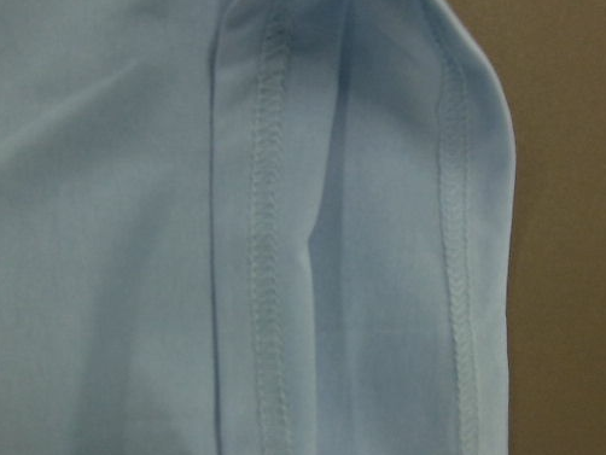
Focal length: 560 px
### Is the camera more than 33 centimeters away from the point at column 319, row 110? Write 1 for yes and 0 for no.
0

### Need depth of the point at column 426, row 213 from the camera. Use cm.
16.1 centimeters

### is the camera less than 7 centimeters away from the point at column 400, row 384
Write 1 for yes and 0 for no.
0

